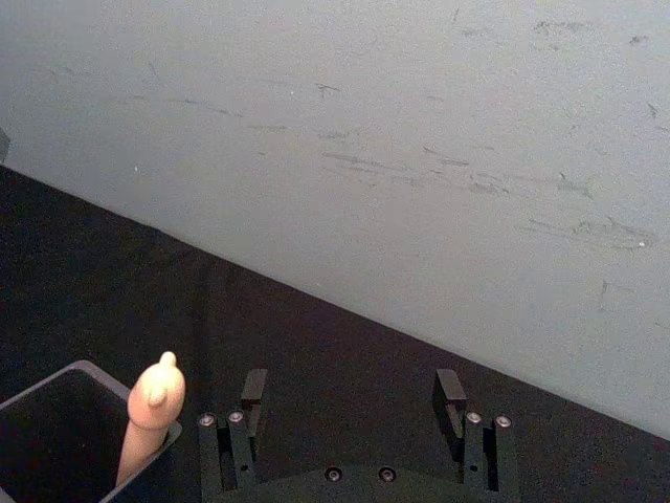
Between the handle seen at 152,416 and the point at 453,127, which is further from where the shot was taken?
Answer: the point at 453,127
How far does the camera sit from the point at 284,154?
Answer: ~423 millimetres
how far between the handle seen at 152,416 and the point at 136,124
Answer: ~472 millimetres
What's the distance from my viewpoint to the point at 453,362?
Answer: ~386 millimetres
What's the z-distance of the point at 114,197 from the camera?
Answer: ~583 millimetres
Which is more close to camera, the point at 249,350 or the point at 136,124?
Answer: the point at 249,350
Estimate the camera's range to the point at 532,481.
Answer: ~293 millimetres
